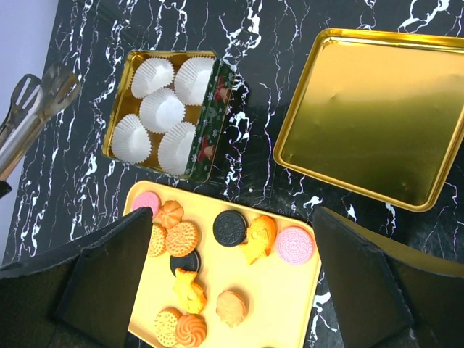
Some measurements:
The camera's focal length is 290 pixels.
> The orange fish-shaped cookie seen at (262, 233) vs. the swirl cookie seen at (191, 329): which is farther from the gripper fingertips?
1) the swirl cookie
2) the orange fish-shaped cookie
1) the swirl cookie
> Which way must the orange fish-shaped cookie seen at (262, 233) move to reach the gold tin seen at (373, 126), left or right?
1) right
2) left
1) right
> As seen in the frame, on which horizontal side of the yellow tray seen at (279, 289) are the fingertips?
1) right
2) left
2) left
> in the photo, does the orange fish-shaped cookie seen at (262, 233) have to go down or up to get to the yellow tray seen at (279, 289)?
1) up
2) down
2) down
> If the robot picked up the gold tin seen at (373, 126) and carried it over to the swirl cookie seen at (191, 329), would it move up or down in the image?
1) down
2) up
1) down
